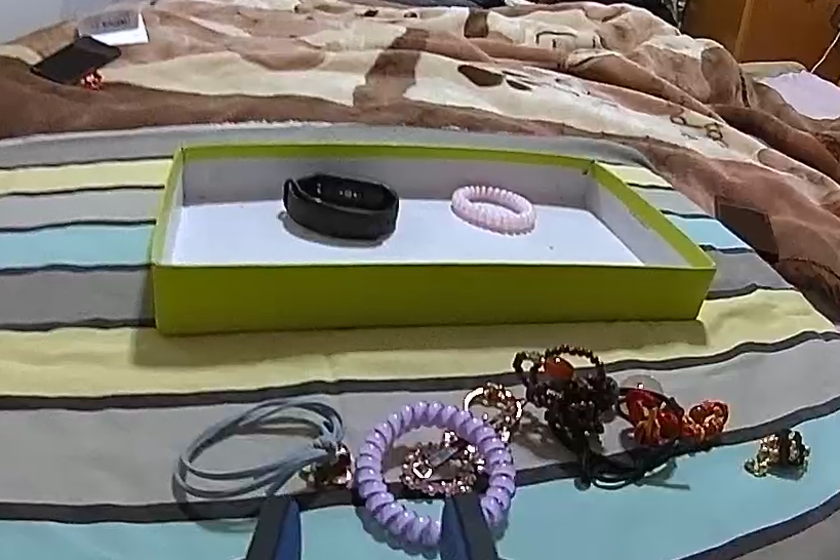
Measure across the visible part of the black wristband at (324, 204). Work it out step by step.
Actual size: about 6.4 cm
Opposite edges: (283, 197), (397, 217)
Size in pixels = sqrt((397 - 283)^2 + (217 - 197)^2) = 116 px
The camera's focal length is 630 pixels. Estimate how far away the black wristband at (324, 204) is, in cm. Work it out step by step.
Distance from the camera = focal length * actual size / size in pixels = 630 * 6.4 / 116 = 34.8 cm
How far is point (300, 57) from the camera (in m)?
0.907
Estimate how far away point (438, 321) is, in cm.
28.0
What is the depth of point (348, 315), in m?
0.269
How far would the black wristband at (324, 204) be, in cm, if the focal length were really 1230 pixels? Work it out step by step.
Distance from the camera = focal length * actual size / size in pixels = 1230 * 6.4 / 116 = 67.9 cm
